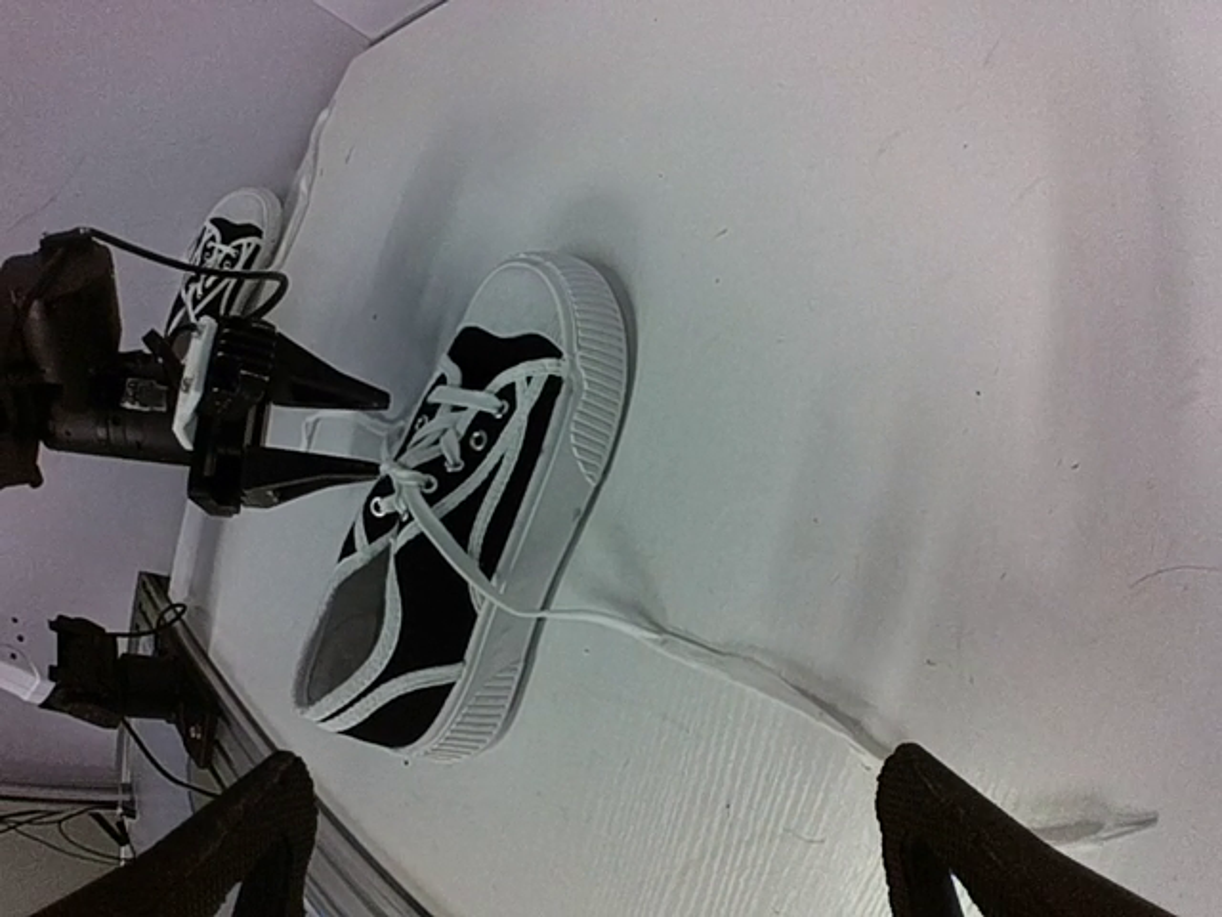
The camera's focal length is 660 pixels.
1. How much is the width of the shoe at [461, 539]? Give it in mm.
86 mm.
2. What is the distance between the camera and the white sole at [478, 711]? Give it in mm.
269 mm.
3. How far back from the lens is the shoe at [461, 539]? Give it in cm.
25.6 cm.
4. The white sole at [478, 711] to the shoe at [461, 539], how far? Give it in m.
0.079 m.
